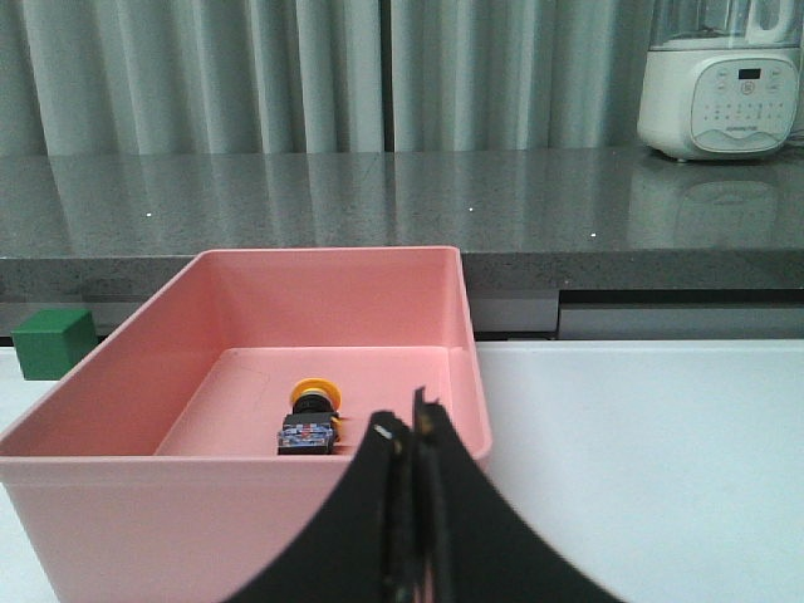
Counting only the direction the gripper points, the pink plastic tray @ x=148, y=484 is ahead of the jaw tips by 13.9 cm.
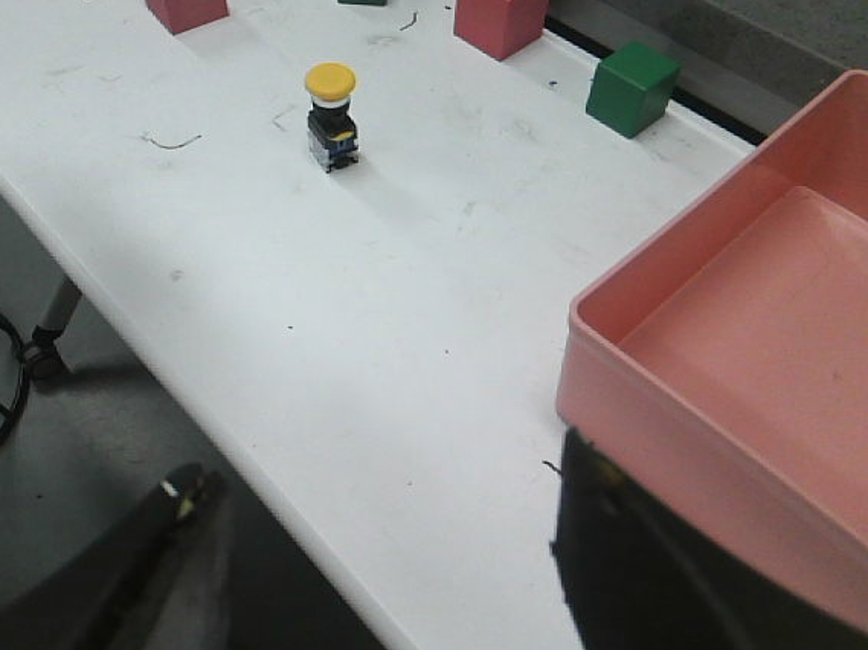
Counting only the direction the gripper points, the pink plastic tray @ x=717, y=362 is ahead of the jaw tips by 34.7 cm.
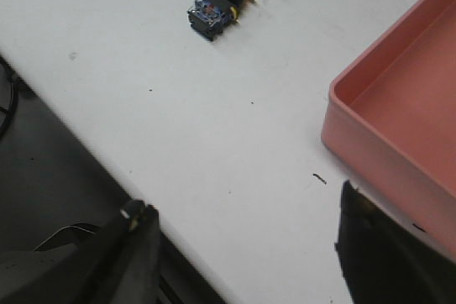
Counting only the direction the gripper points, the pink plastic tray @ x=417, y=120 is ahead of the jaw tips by 28.7 cm.
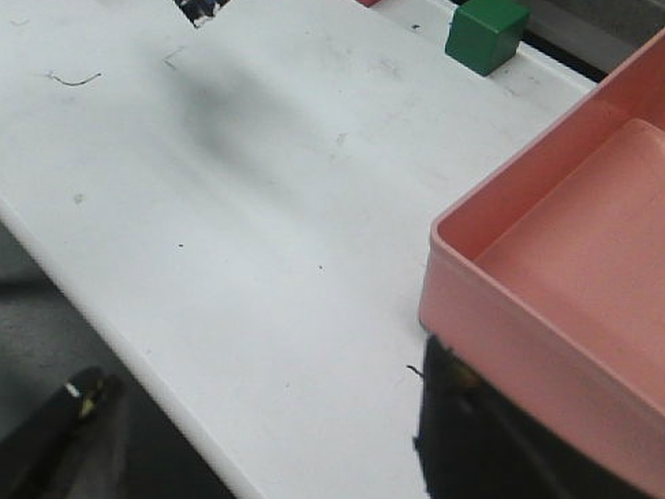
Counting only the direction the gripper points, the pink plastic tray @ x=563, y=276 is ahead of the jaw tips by 34.7 cm.
